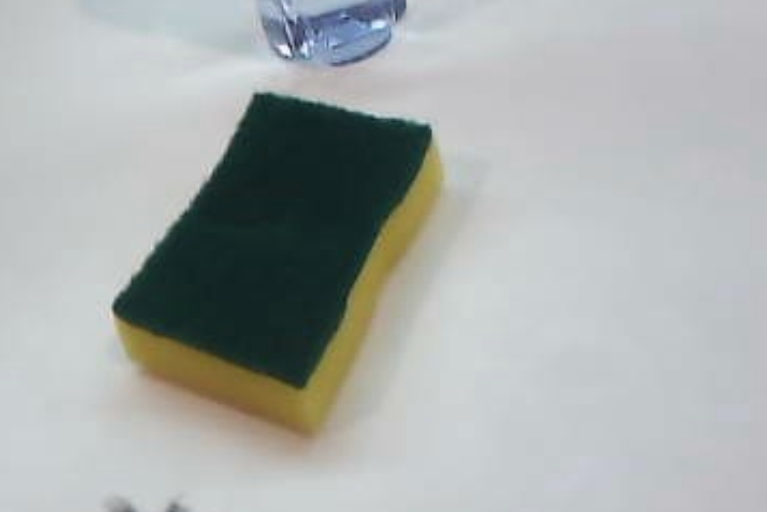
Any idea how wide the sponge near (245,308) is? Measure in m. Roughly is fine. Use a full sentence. The sponge near (245,308) is approximately 0.07 meters in width.
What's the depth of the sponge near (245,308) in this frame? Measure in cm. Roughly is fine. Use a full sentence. The z-distance from the camera to the sponge near (245,308) is 29 centimeters.
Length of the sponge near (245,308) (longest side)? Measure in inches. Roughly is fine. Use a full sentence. The estimated length of the sponge near (245,308) is 4 inches.
